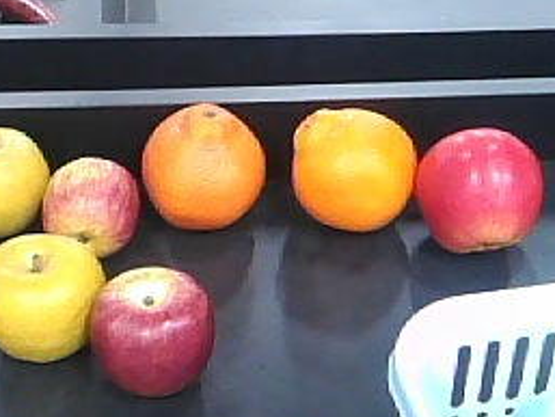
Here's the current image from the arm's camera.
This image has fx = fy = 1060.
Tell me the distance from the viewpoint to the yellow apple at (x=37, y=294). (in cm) around 66 cm
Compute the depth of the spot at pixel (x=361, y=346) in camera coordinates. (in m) around 0.72 m
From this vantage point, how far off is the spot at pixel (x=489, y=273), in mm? around 783 mm
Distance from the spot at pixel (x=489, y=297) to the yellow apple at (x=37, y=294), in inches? around 11 in
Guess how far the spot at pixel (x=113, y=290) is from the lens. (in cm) around 66 cm
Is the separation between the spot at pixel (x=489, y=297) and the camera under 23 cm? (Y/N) N
